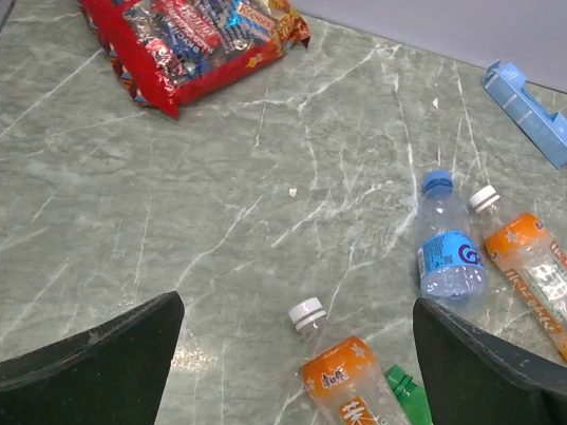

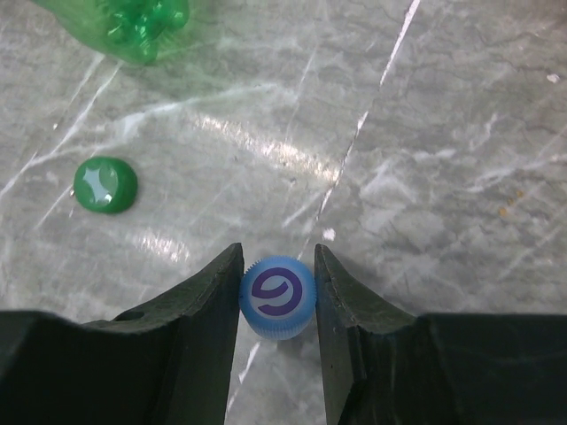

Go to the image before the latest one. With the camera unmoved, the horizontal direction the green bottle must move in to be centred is left.
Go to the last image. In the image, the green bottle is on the left.
